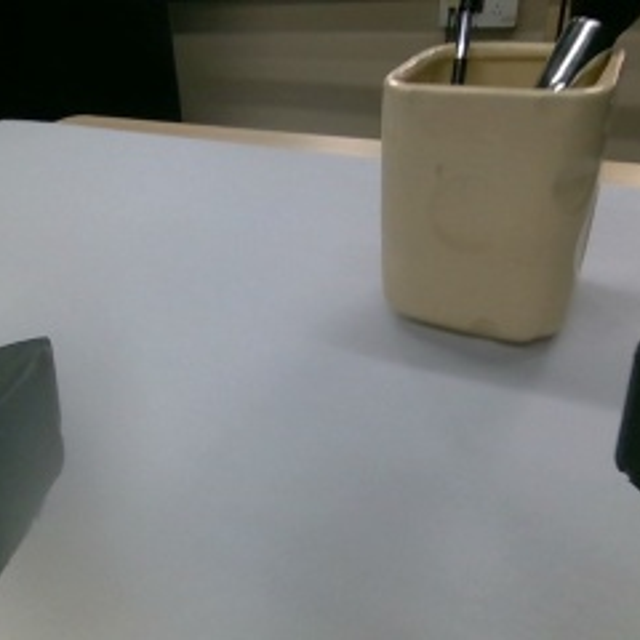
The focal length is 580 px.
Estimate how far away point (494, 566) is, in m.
0.170
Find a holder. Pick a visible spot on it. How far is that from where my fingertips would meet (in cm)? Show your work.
Where the fingertips would meet: at (330, 352), depth ≈ 11.2 cm
Holder: at (492, 188), depth ≈ 21.3 cm
Ahead = object depth - fingertip depth = 21.3 - 11.2 = 10.1 cm
Right of the fingertips ≈ 6.8 cm
Down from the fingertips ≈ -5.5 cm
Total distance = √(ahead² + right² + down²) = √(10.1² + 6.8² + (-5.5)²) = 13.4 cm
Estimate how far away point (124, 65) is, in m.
1.356
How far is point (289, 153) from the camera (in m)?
0.489
